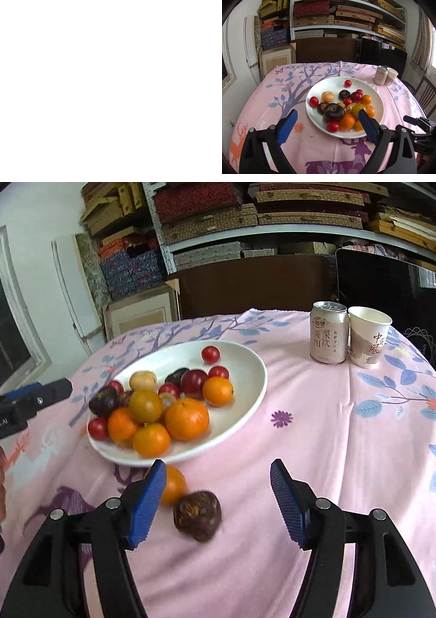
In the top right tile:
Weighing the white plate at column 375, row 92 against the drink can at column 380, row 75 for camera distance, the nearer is the white plate.
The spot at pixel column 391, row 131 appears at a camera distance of 5.5 centimeters.
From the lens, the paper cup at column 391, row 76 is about 32.3 centimeters away.
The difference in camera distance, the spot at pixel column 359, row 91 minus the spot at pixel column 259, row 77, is -73.3 centimeters.
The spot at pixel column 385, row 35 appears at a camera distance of 79.3 centimeters.
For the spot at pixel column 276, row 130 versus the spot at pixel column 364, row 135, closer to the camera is the spot at pixel column 276, row 130.
